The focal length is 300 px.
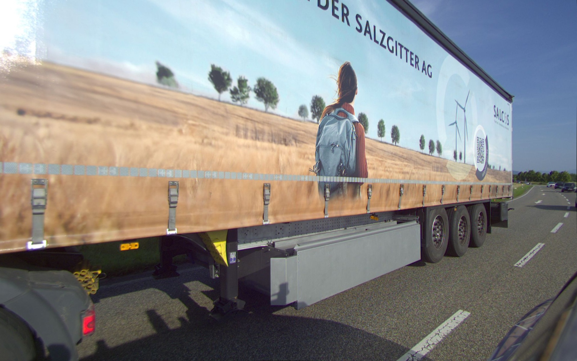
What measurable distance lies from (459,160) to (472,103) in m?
1.41

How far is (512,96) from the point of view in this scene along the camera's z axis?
8606 mm

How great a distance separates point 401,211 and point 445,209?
0.90 meters

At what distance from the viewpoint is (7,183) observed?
5.54 ft

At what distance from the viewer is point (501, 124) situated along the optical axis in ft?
26.1

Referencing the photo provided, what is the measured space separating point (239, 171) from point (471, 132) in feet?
18.8

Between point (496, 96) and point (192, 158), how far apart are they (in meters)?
7.93

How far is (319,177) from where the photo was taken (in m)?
3.33

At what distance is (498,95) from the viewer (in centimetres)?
774

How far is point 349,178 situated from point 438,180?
259 centimetres

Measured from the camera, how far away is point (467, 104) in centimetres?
593

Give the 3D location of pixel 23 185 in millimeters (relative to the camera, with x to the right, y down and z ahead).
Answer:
(-1524, 48, 1742)

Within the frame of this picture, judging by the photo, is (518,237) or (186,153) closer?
(186,153)

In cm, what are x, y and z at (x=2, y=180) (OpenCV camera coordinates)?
(-153, 2, 162)

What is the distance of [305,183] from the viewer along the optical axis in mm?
3154

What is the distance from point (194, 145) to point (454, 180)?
16.3 ft

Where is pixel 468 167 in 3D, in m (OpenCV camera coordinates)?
(3.68, -0.19, 5.97)

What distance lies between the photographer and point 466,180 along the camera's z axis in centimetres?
604

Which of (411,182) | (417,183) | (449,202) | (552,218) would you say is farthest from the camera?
(552,218)

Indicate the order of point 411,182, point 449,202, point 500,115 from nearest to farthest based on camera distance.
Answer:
1. point 411,182
2. point 449,202
3. point 500,115

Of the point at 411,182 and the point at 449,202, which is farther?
the point at 449,202

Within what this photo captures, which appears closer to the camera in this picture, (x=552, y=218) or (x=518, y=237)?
(x=518, y=237)

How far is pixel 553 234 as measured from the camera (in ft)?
27.7
